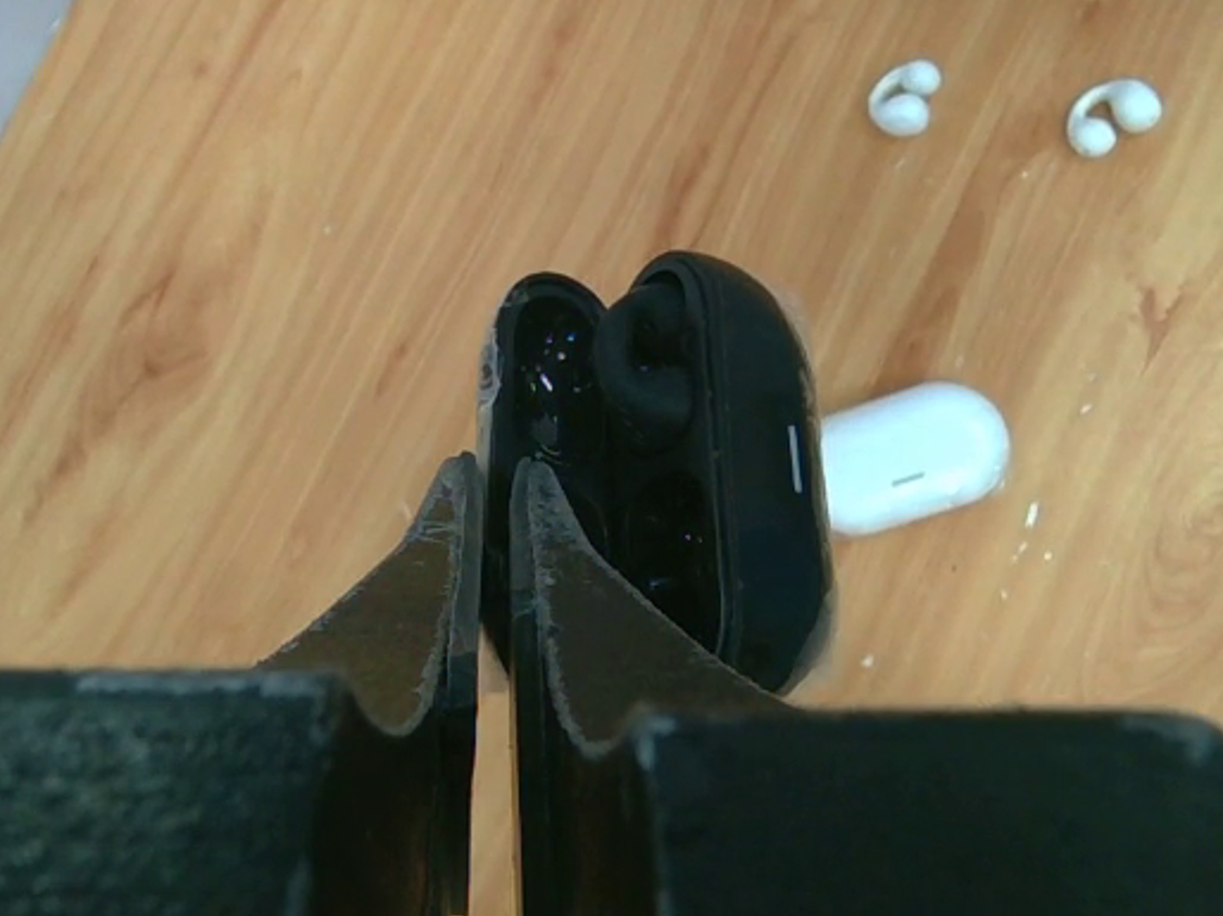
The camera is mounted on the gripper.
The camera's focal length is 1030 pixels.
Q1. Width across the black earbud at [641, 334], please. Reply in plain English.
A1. Probably around 0.5 inches.

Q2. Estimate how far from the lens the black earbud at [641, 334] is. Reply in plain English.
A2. About 6.0 inches.

